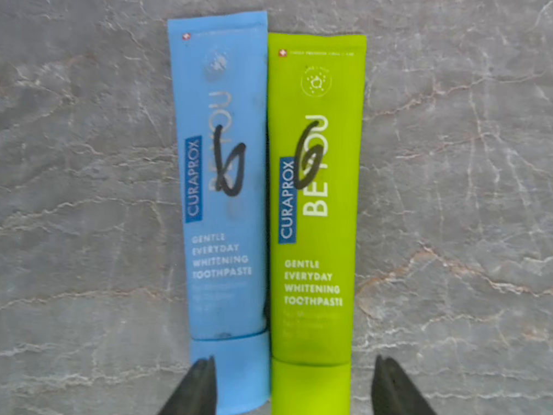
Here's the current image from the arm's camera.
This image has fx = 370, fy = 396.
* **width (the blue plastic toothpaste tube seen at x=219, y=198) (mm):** 32
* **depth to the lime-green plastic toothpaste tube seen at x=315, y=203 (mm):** 144
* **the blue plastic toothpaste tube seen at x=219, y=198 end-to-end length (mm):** 151
